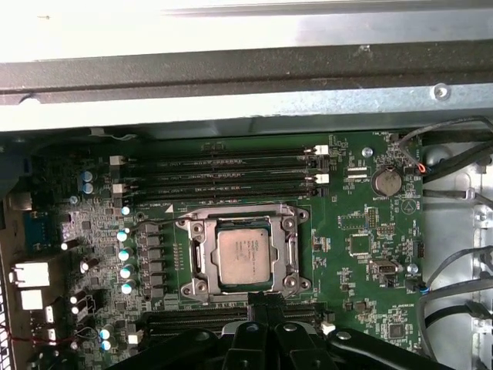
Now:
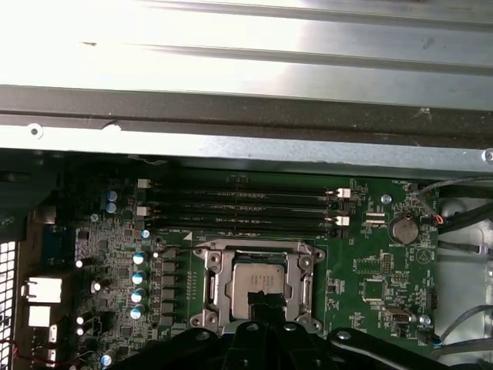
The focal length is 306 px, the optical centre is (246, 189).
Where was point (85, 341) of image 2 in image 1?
[82, 319]
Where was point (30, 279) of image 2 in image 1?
[16, 266]
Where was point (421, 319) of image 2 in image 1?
[409, 268]
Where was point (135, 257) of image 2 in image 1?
[118, 235]
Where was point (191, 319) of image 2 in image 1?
[182, 289]
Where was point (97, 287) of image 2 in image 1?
[85, 267]
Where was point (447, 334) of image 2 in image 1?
[433, 279]
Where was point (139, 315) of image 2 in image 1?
[130, 290]
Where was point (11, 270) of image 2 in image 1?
out of view
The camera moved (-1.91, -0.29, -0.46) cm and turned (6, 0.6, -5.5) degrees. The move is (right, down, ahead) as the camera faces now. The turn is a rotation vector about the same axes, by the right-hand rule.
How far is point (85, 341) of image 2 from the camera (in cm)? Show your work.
Match in image 1: (82, 319)
Lens distortion: small
Corrected for the turn = (82, 319) rotated by (-6, -0.6, 5.5) degrees = (56, 342)
Shift in x = 56 - 85 = -29 px
Pixels from centre = 56 - 246 = -190 px
Depth = (focal length · move right - pixels from centre · move ahead) / shift = (306 · (-1.91) - (-190) · (-0.46)) / (-29) = (-584.46 - 87.4) / (-29) = -671.86 / (-29) = 23.2 cm
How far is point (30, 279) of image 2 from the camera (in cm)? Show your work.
Match in image 1: (16, 266)
Lens distortion: small
Corrected for the turn = (16, 266) rotated by (-6, -0.6, 5.5) degrees = (-4, 278)
Shift in x = -4 - 30 = -34 px
Pixels from centre = -4 - 246 = -250 px
Depth = (focal length · move right - pixels from centre · move ahead) / shift = (306 · (-1.91) - (-250) · (-0.46)) / (-34) = (-584.46 - 115) / (-34) = -699.46 / (-34) = 20.6 cm
